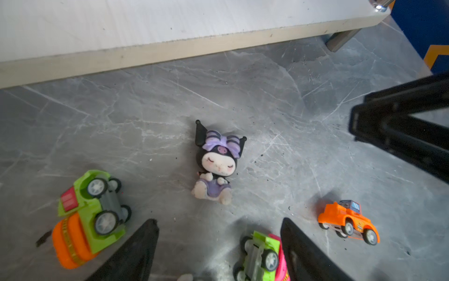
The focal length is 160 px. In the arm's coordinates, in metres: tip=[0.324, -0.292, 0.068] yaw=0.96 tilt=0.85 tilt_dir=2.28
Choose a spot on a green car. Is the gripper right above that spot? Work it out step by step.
Green car: pixel (90, 214)
Going straight down, the gripper lands at: (201, 219)
Gap right in the image ≈ -0.076 m
Gap up in the image ≈ 0.007 m
Image right, in the arm's axes = (cos(yaw), sin(yaw)) = (cos(0.96), sin(0.96)) = (0.574, 0.819)
Image up, in the arm's axes = (-sin(yaw), cos(yaw)) = (-0.819, 0.574)
Move = gap right × image right + gap up × image up = -0.076 × (0.574, 0.819) + 0.007 × (-0.819, 0.574) = (-0.049, -0.058) m
Target = tip + move = (0.324, -0.292) + (-0.049, -0.058) = (0.275, -0.350) m
Length of the move = √((-0.049)² + (-0.058)²) = 0.076 m
Lined up (within 0.02 m)? 0.076 ≥ 0.02, so no
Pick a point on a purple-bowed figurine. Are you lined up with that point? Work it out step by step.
Purple-bowed figurine: pixel (217, 163)
Going straight down, the gripper lands at: (201, 219)
Gap right in the image ≈ 0.005 m
Gap up in the image ≈ 0.040 m
Image right, in the arm's axes = (cos(yaw), sin(yaw)) = (cos(0.96), sin(0.96)) = (0.574, 0.819)
Image up, in the arm's axes = (-sin(yaw), cos(yaw)) = (-0.819, 0.574)
Move = gap right × image right + gap up × image up = 0.005 × (0.574, 0.819) + 0.040 × (-0.819, 0.574) = (-0.030, 0.027) m
Target = tip + move = (0.324, -0.292) + (-0.030, 0.027) = (0.294, -0.265) m
Length of the move = √((-0.030)² + 0.027²) = 0.040 m
Lined up (within 0.02 m)? 0.040 ≥ 0.02, so no
